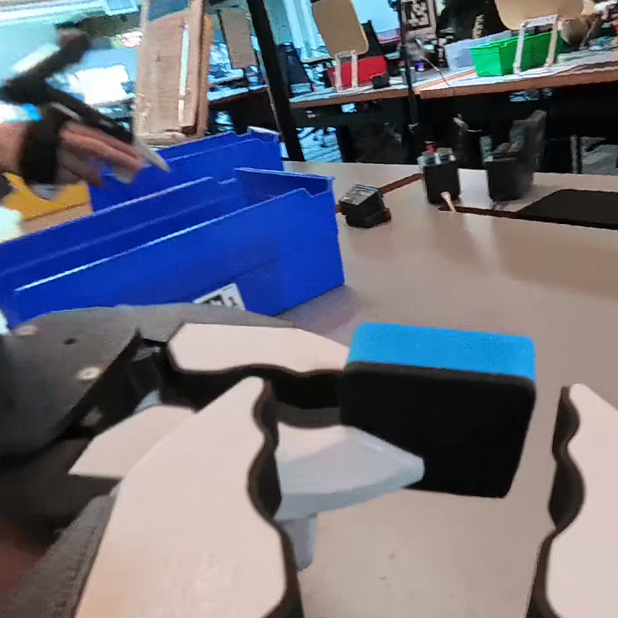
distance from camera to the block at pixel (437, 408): 13 centimetres
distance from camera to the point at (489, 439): 13 centimetres
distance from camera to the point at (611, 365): 34 centimetres
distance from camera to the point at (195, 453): 10 centimetres
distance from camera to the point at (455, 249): 62 centimetres
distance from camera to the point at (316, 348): 18 centimetres
